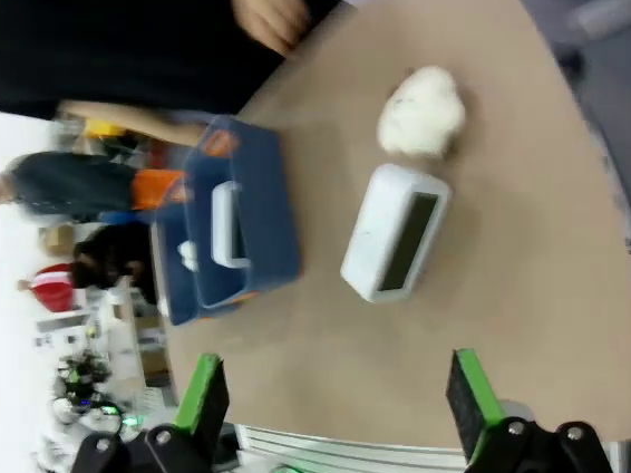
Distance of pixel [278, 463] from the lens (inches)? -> 37.7 inches
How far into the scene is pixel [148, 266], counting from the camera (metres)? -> 2.735 metres
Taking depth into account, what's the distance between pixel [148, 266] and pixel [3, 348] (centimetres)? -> 264.9 centimetres
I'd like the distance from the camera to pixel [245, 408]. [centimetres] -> 75.2 centimetres
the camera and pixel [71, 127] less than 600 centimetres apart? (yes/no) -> yes
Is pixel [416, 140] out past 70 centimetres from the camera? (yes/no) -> no
